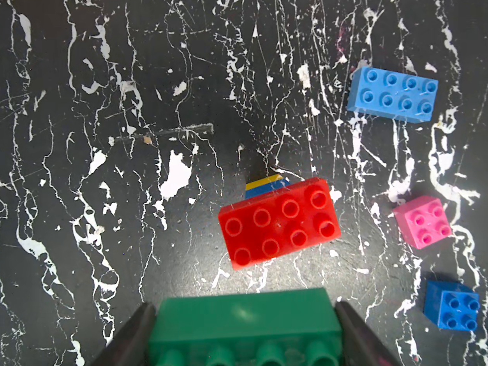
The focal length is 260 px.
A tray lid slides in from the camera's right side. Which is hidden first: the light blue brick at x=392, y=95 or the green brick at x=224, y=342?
the light blue brick
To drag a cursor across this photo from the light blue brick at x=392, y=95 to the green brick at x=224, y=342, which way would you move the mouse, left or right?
left
